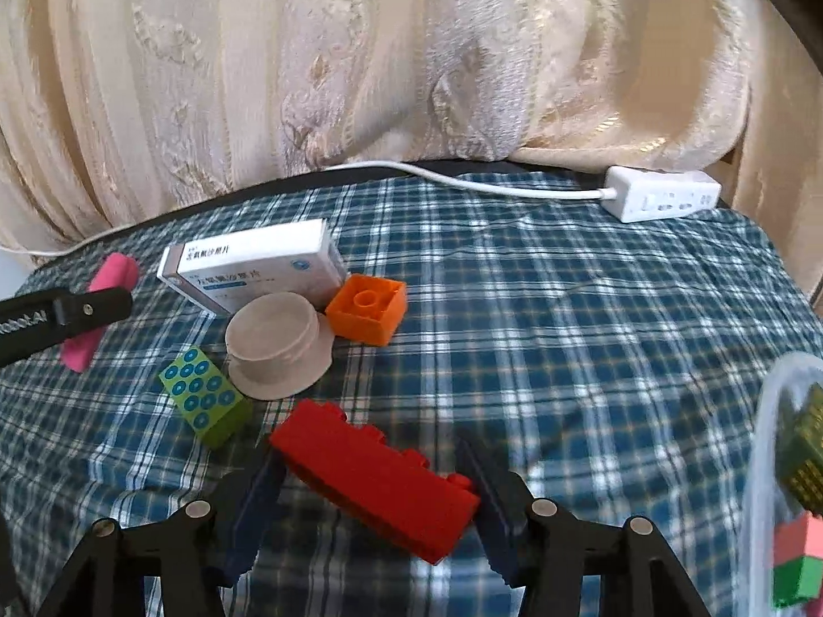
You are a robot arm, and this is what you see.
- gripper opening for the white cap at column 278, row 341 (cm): 5.6
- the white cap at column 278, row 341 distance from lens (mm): 170
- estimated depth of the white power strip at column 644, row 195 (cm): 21.6
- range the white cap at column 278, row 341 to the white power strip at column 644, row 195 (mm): 315
